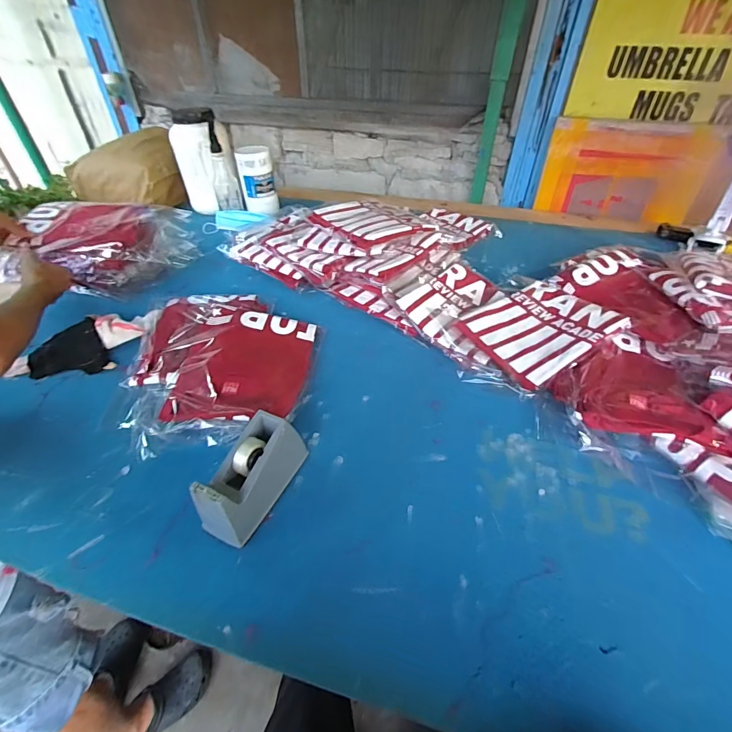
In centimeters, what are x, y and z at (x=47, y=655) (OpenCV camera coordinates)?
(-47.7, 43.2, 57.1)

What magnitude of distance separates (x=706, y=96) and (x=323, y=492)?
1403 millimetres

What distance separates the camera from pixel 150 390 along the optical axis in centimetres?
59.0

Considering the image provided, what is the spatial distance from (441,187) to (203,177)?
0.78 metres

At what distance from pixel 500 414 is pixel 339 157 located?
3.964ft

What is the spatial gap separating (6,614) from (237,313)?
0.52m

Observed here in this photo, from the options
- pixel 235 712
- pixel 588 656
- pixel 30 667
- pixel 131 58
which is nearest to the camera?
pixel 588 656

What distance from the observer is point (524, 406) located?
572mm

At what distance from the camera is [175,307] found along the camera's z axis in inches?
28.86

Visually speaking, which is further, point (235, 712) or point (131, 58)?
point (131, 58)

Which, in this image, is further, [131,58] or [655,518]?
[131,58]

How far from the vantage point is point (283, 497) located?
473 millimetres

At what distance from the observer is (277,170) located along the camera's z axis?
1467 millimetres

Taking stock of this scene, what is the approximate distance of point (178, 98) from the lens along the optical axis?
1457 millimetres

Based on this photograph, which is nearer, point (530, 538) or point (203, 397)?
point (530, 538)

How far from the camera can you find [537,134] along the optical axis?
3.904 ft

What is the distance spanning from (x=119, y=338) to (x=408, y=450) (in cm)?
55.3

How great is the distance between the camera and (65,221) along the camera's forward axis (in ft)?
2.82

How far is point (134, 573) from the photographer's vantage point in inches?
16.03

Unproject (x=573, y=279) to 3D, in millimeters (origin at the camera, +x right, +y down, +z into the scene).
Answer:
(414, -173, 763)

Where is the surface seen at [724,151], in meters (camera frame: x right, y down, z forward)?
(0.997, -0.597, 1.061)

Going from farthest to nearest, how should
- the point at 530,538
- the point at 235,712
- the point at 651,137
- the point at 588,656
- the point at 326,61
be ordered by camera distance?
the point at 326,61 > the point at 651,137 > the point at 235,712 > the point at 530,538 > the point at 588,656

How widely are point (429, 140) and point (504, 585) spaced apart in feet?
4.36
